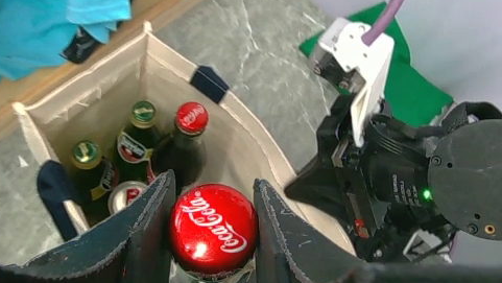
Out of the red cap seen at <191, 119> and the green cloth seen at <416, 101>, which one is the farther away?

green cloth

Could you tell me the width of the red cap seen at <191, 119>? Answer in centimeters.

2.7

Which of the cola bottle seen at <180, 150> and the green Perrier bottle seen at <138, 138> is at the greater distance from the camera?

green Perrier bottle

